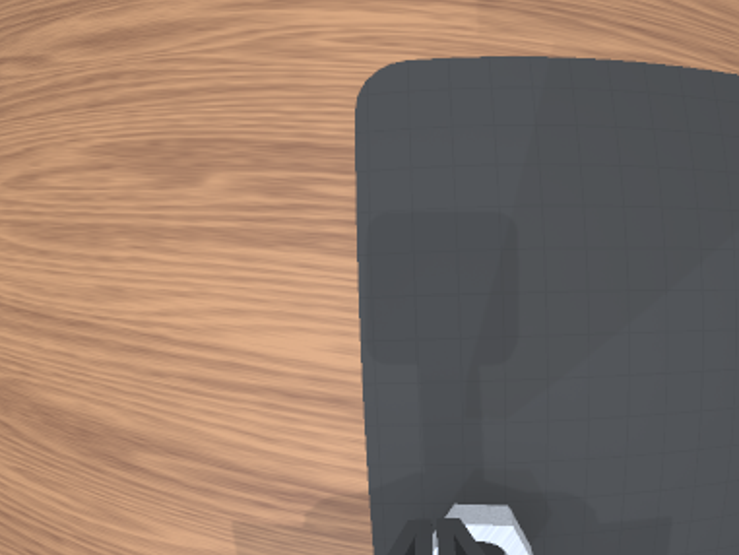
**Which is at a greater distance from the camera, the nut at (501, 532) or the point at (218, 175)?**
The point at (218, 175) is further away.

**Which is at a greater distance from the camera, the point at (247, 12) or the point at (658, 484)?**
The point at (247, 12) is further away.

**Which is at a greater distance from the camera, the point at (495, 344) or the point at (105, 113)?**
The point at (105, 113) is further away.

**Work out how far the point at (272, 185) is from the camera's viewpoint.**
The depth is 14.0 centimetres.

**Estimate the real-world distance between the point at (218, 175) and the point at (105, 113).**
Approximately 5.5 centimetres.

**What's the camera's distance to the point at (359, 468)?**
It's about 13.1 centimetres away.

**how far apart the point at (247, 12) and the nut at (501, 532)**
16.9 centimetres

**Length of the straight line joining the point at (495, 344) and the point at (359, 468)?**
Somewhere around 5.0 centimetres.

